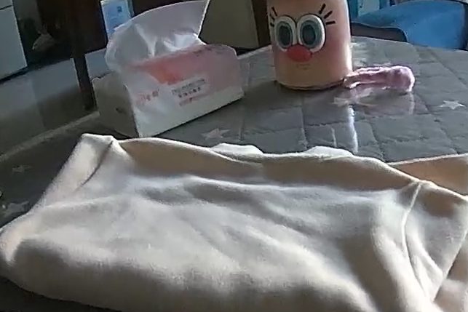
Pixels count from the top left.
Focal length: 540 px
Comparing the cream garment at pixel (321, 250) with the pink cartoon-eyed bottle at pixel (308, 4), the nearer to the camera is the cream garment.
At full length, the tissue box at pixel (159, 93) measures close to one hundred forty-three millimetres.
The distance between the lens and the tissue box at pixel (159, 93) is four hundred sixty millimetres.
